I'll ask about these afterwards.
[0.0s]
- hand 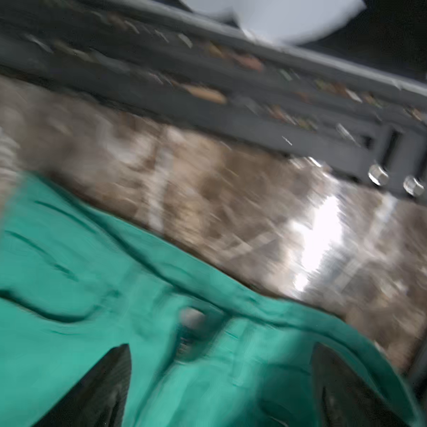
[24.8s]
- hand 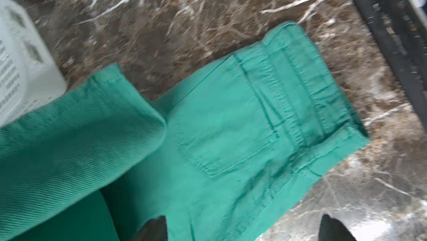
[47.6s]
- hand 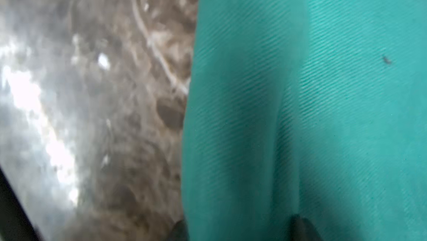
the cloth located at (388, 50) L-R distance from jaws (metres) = right by 0.066
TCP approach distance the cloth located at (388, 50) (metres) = 0.044
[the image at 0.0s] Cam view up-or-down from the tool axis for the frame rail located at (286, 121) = up
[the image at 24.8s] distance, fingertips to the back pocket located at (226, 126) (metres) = 0.265
